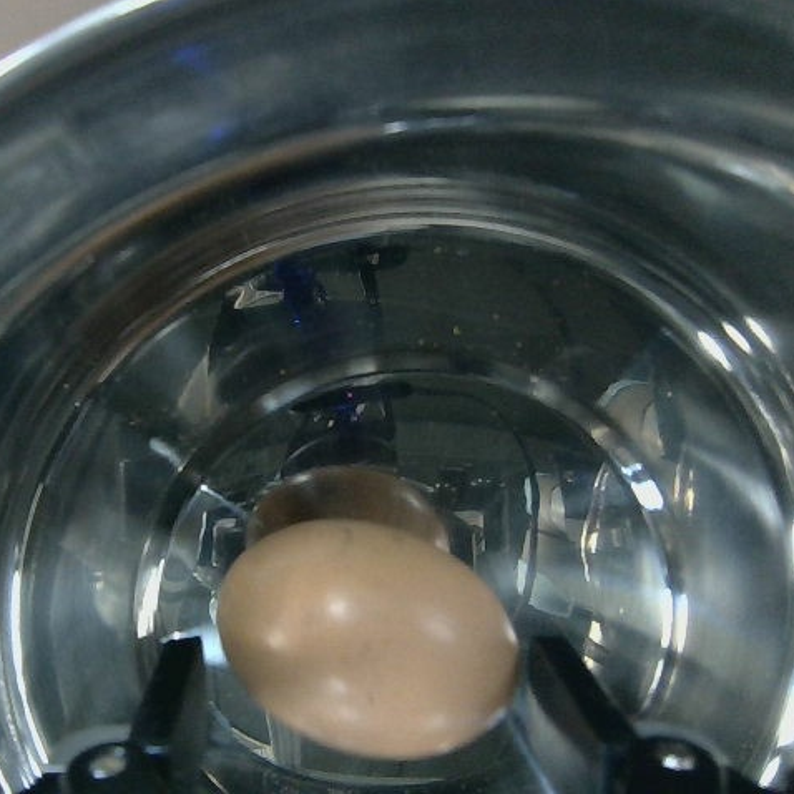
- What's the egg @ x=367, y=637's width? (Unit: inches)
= 2
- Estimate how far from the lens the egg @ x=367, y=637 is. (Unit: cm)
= 13
